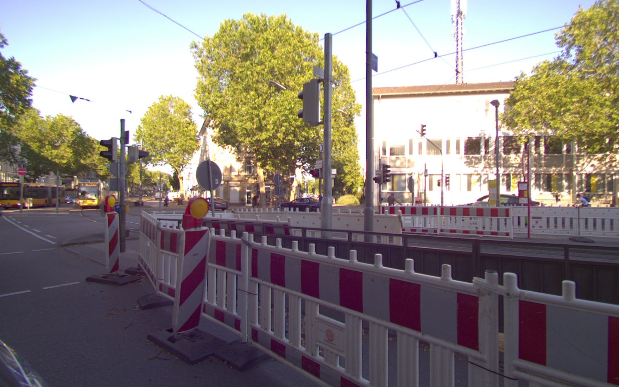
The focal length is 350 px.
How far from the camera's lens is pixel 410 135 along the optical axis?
3779 centimetres

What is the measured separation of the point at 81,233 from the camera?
1330 cm

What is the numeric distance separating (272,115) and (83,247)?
25.8 m

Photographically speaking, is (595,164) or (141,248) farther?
(595,164)

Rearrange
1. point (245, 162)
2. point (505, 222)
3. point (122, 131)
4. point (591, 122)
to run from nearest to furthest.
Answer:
1. point (122, 131)
2. point (505, 222)
3. point (591, 122)
4. point (245, 162)

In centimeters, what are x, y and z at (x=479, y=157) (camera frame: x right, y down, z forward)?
(1749, -358, 3685)

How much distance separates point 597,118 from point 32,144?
79.0 meters

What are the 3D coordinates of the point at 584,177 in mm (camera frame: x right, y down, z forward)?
(26970, -1510, 35627)

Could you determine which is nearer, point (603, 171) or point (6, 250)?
point (6, 250)

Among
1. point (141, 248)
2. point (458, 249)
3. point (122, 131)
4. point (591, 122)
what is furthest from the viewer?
point (591, 122)

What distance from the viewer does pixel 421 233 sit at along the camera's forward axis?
151 inches

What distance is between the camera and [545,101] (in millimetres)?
26307

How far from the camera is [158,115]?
59.6 meters

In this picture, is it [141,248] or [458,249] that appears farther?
[458,249]

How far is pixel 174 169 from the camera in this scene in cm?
6429

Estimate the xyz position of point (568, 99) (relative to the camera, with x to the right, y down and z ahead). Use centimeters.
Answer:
(1774, -628, 2480)

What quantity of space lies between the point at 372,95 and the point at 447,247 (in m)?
7.43

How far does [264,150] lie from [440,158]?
18.6m

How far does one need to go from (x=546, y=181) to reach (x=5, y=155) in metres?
80.7

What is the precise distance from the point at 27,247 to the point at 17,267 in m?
2.92

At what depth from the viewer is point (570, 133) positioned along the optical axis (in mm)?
29185

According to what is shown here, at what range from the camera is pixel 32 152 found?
5916 centimetres

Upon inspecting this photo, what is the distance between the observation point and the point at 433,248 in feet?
33.4
